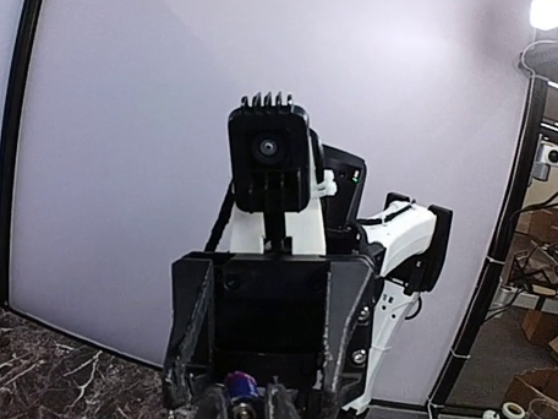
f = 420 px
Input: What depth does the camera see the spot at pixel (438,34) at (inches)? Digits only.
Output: 26.2
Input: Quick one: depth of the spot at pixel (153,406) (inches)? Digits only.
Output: 26.1
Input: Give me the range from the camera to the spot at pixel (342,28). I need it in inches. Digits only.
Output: 26.9
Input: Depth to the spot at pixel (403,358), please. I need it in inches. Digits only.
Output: 31.5
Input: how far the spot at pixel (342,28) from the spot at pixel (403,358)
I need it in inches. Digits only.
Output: 25.3
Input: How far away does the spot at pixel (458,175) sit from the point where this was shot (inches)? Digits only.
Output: 28.2
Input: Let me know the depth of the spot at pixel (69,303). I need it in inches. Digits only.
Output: 33.4
